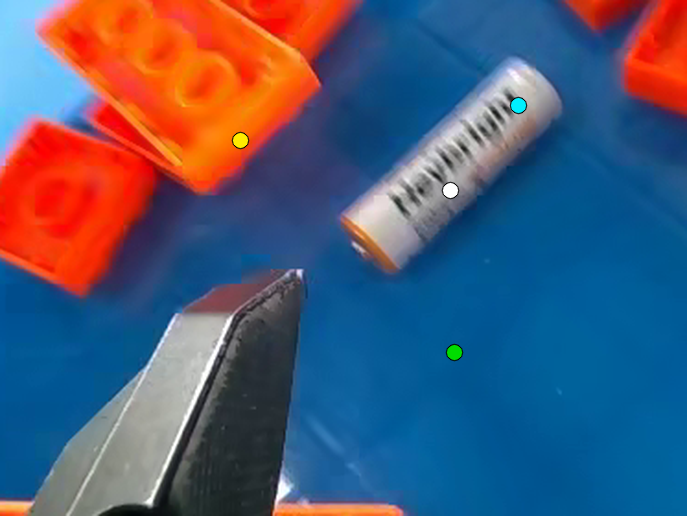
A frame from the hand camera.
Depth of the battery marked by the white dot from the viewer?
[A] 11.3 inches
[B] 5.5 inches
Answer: B
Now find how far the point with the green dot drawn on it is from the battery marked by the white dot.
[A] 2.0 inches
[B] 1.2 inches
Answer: B
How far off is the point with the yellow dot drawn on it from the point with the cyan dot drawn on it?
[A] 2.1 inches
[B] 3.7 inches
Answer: A
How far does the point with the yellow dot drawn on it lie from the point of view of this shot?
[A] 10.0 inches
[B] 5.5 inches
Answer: B
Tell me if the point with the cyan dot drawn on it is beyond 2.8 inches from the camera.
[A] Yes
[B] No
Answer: A
